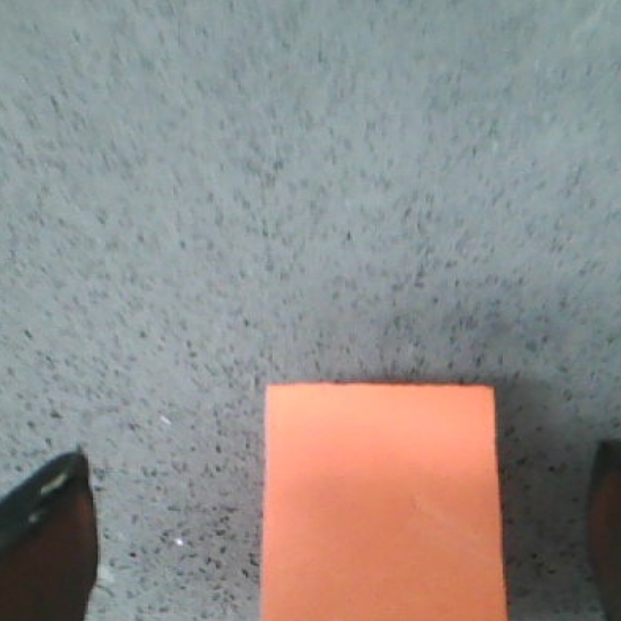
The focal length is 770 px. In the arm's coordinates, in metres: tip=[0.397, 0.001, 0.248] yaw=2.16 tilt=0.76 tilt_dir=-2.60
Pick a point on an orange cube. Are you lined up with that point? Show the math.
Orange cube: at (382, 549)
Spot straight below the gripper: (346, 551)
Error right in the image ≈ 0.009 m
Error up in the image ≈ 0.000 m
Image right, in the arm's axes = (cos(yaw), sin(yaw)) = (cos(2.16), sin(2.16)) = (-0.556, 0.831)
Image up, in the arm's axes = (-sin(yaw), cos(yaw)) = (-0.831, -0.556)
Move = error right · image right + error up · image up = 0.009 · (-0.556, 0.831) + 0.000 · (-0.831, -0.556) = (-0.005, 0.007) m
Target = tip + move = (0.397, 0.001) + (-0.005, 0.007) = (0.392, 0.008) m
Distance to move = √((-0.005)² + 0.007²) = 0.009 m
Lined up (within 0.02 m)? 0.009 < 0.02, so yes
